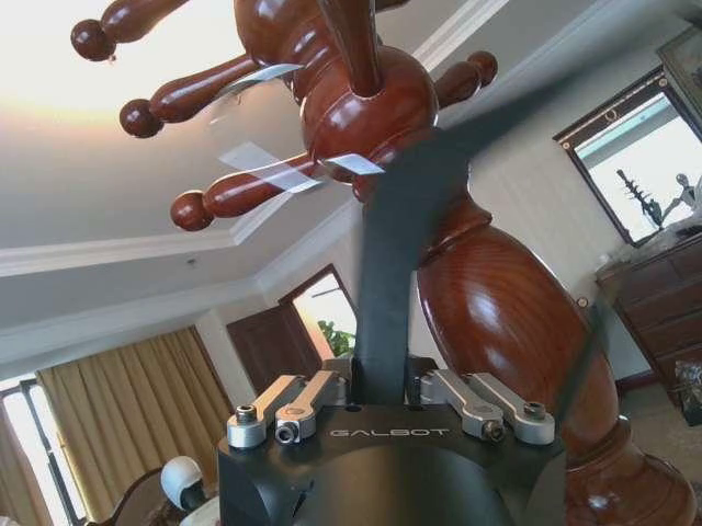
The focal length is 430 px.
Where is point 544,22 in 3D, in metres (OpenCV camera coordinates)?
(1.238, -1.593, 2.774)

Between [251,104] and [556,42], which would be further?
[556,42]

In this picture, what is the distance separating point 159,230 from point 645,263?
321.8 centimetres

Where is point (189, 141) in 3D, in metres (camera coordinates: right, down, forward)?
(-0.895, -0.693, 2.354)

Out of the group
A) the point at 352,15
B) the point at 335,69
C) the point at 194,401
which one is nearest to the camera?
the point at 352,15

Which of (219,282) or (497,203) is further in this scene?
(219,282)

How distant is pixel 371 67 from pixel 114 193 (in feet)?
8.667

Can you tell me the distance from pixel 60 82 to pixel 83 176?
2.145 feet

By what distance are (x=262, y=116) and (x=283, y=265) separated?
251.3cm

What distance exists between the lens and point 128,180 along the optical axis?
2409 mm

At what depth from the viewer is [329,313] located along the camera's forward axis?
4675mm

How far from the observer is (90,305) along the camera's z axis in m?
3.357

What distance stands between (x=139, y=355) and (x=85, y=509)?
1.307 meters

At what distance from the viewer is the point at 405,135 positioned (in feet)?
0.787

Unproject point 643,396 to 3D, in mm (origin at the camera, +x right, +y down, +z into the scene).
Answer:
(1981, 873, 2927)

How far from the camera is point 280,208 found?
3.459 metres

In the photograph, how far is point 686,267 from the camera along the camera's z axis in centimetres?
247.6

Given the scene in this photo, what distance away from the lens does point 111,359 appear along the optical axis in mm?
3961

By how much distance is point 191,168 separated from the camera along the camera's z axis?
2594 millimetres

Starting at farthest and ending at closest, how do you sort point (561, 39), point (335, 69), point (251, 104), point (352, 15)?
point (561, 39)
point (251, 104)
point (335, 69)
point (352, 15)

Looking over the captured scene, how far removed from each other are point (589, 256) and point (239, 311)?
328.6 cm

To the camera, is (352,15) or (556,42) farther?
(556,42)

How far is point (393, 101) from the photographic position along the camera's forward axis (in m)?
0.234
